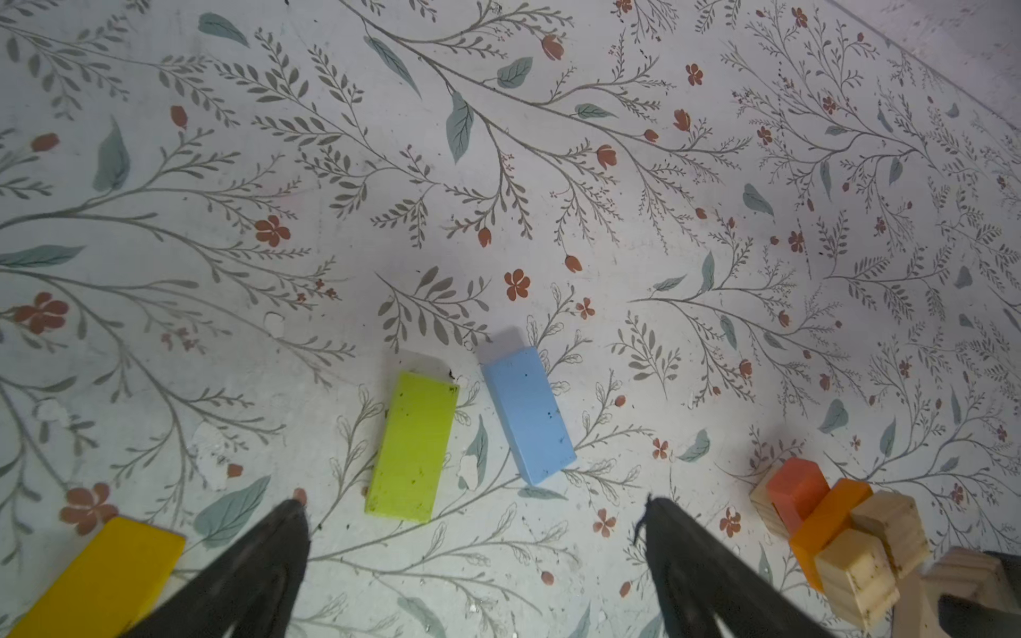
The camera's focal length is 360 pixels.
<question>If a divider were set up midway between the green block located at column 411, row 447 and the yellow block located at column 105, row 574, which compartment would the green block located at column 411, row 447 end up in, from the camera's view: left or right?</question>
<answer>right</answer>
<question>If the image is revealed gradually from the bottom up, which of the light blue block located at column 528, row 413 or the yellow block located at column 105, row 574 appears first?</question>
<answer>the yellow block</answer>
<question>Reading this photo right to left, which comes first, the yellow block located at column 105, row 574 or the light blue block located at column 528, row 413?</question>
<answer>the light blue block</answer>
